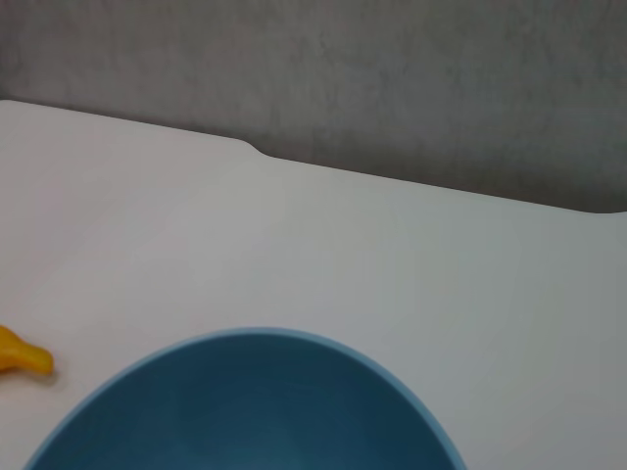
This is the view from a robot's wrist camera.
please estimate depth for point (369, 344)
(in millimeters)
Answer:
375 millimeters
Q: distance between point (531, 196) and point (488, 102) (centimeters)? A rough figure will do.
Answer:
10 centimeters
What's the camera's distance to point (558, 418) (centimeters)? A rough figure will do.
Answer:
32 centimeters
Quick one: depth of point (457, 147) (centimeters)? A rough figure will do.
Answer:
54 centimeters
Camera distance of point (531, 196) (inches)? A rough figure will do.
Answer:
21 inches
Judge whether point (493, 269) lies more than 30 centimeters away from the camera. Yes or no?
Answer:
yes
